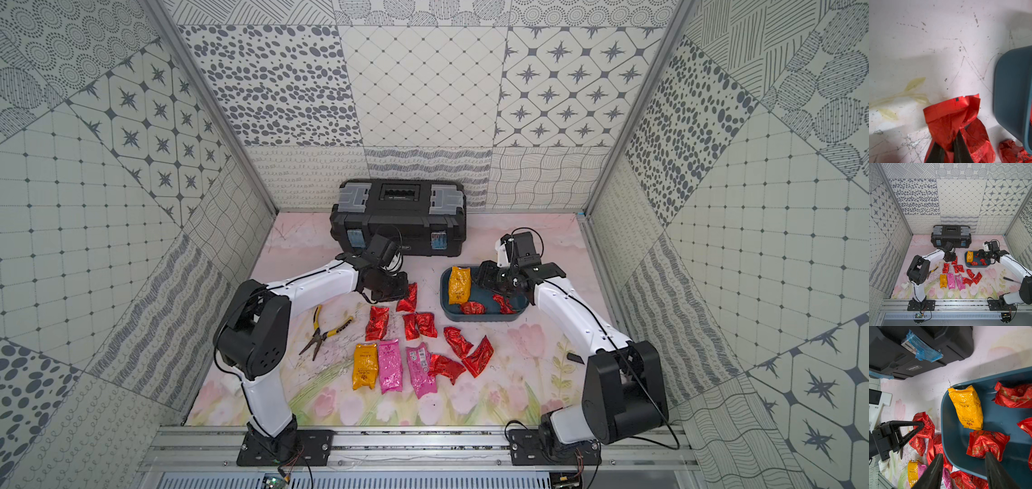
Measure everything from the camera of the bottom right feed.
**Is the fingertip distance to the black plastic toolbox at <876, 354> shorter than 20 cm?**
No.

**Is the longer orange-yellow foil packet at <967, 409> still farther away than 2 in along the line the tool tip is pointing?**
Yes.

